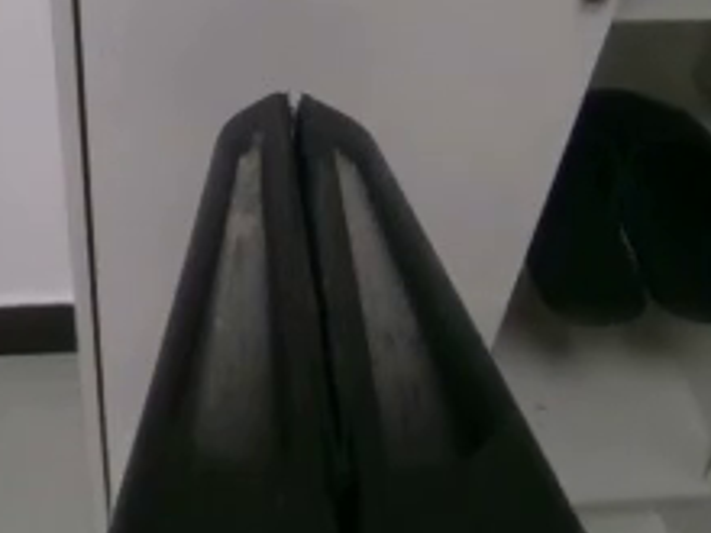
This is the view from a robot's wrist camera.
Comparing point (121, 150) with point (21, 143), the nearer to the camera is point (121, 150).
Point (641, 59) sits deeper in the scene than point (205, 27), by 419 mm.
Point (205, 27) lies at a distance from point (622, 137) of about 409 mm.
distance from point (88, 405) to point (21, 143) is roughly 273 mm
Comparing point (88, 405) and point (622, 137), the more distant object is point (622, 137).
Point (641, 59) and point (66, 285) are 501 mm apart.
In this image, the depth of point (66, 285) is roughly 902 mm.
